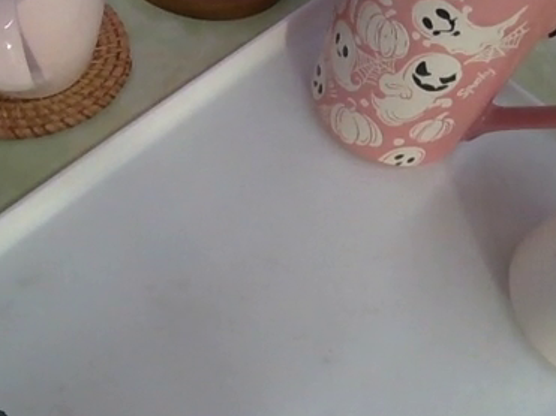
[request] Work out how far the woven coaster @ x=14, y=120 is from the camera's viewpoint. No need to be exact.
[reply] 27 cm.
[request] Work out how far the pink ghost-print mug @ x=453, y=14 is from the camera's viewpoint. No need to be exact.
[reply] 21 cm.
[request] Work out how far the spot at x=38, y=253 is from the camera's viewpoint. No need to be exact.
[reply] 25 cm.
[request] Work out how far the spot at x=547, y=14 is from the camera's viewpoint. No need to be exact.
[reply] 21 cm.
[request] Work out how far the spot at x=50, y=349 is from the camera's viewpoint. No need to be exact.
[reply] 23 cm.
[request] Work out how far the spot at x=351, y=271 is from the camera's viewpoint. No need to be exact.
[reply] 27 cm.
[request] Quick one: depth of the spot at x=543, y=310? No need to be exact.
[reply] 25 cm.
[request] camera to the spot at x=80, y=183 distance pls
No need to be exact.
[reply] 26 cm.
